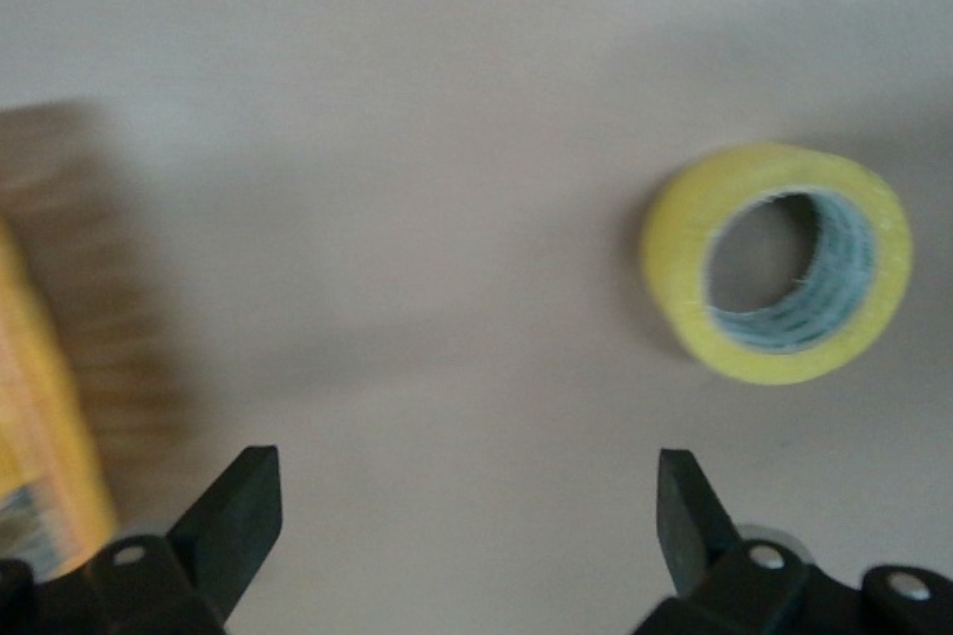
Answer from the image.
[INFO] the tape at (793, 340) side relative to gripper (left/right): right
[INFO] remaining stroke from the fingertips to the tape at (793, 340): 14.4 centimetres
